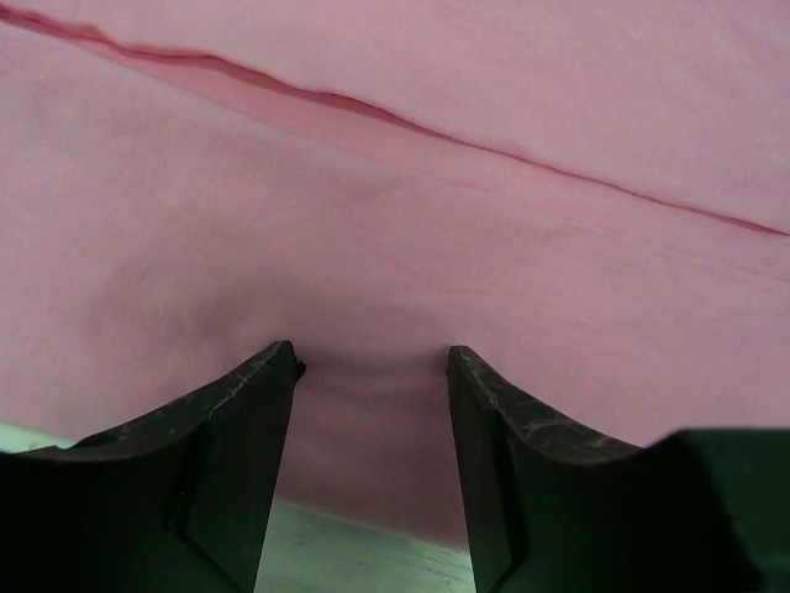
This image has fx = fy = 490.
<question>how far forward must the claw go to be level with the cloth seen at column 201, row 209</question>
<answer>35 mm</answer>
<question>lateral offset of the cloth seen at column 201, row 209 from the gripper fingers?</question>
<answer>52 mm to the left</answer>
